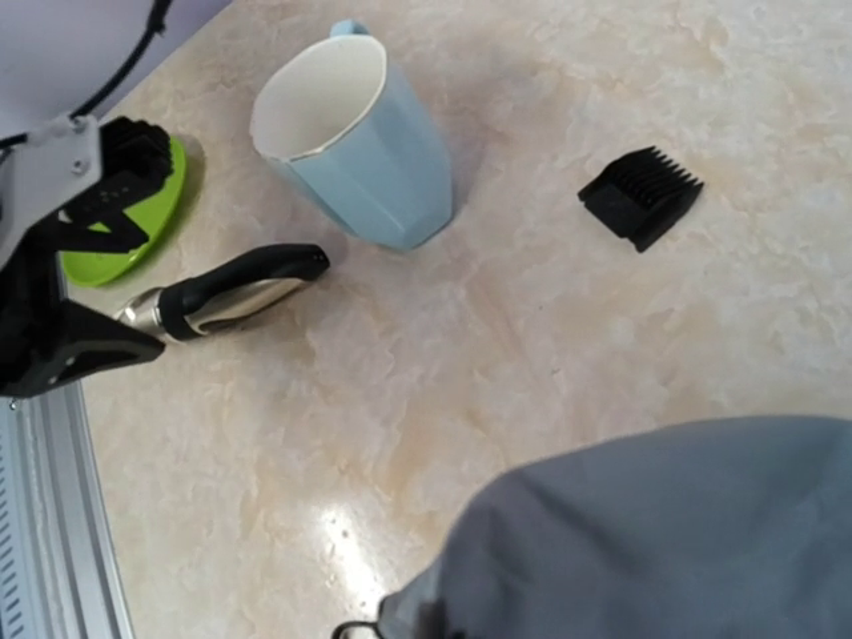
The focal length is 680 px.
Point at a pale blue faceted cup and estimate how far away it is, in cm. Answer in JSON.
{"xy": [361, 147], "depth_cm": 31.4}
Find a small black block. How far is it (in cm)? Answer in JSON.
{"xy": [642, 197], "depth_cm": 33.6}
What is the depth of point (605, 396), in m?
0.314
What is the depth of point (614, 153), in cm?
37.0
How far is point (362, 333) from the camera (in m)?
0.395
